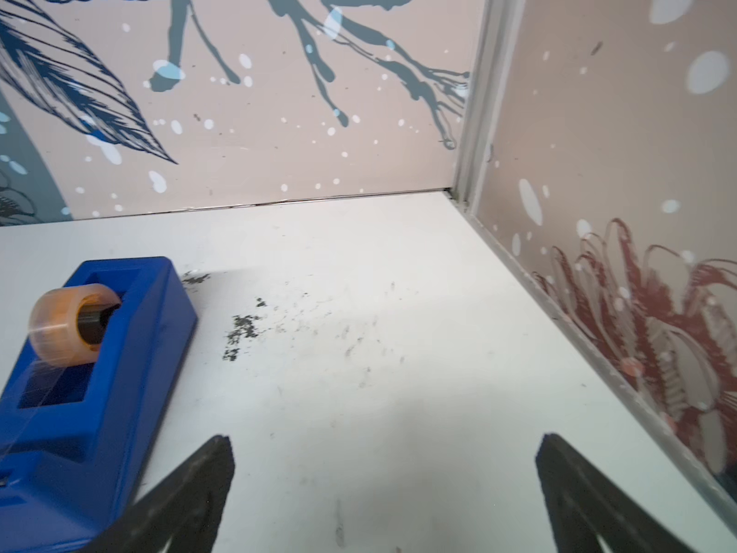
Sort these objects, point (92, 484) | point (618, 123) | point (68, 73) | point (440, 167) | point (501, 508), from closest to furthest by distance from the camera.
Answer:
point (92, 484)
point (501, 508)
point (618, 123)
point (68, 73)
point (440, 167)

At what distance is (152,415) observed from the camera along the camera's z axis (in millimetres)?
203

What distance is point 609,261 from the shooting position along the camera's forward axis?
29.0 centimetres

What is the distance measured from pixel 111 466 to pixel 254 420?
0.244 ft

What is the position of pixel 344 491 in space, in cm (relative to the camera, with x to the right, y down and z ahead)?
(-1.4, 12.1, 18.8)

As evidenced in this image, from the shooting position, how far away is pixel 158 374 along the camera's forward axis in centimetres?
21.4

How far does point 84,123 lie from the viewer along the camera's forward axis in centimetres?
39.1

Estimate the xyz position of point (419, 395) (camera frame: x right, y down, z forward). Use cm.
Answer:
(4.0, 8.4, 23.4)

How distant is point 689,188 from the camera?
21.6 centimetres

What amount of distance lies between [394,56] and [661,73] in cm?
29.8

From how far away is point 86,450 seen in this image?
0.524 ft

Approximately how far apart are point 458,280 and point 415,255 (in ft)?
0.198

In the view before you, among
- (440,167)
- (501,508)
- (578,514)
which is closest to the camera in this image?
(578,514)

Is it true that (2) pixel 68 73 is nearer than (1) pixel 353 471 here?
No

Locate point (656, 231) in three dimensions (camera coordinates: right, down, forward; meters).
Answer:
(0.239, -0.035, 0.243)

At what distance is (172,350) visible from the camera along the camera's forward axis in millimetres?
235

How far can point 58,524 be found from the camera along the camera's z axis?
14.9 cm

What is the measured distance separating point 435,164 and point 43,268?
50.6cm

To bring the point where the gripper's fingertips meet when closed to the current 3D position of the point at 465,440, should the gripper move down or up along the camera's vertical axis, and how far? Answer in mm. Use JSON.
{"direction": "down", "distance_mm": 55}

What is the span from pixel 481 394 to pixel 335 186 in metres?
0.369

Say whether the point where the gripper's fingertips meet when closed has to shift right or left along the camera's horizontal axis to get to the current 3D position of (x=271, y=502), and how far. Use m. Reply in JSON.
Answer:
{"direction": "left", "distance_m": 0.061}

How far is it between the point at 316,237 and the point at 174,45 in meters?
0.260

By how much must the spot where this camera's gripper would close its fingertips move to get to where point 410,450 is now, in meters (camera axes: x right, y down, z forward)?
(0.023, 0.057, 0.110)

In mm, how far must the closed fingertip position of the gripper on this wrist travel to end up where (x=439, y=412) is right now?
144

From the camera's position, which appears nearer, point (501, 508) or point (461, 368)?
point (501, 508)

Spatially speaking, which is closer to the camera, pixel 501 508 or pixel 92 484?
pixel 92 484

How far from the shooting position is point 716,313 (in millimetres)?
212
